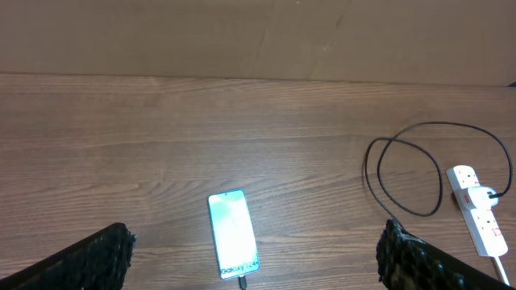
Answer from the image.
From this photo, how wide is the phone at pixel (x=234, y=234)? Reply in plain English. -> Roughly 76 mm.
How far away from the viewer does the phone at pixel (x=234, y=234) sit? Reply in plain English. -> I'd estimate 508 mm.
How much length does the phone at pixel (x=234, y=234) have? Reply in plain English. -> It's 157 mm long.
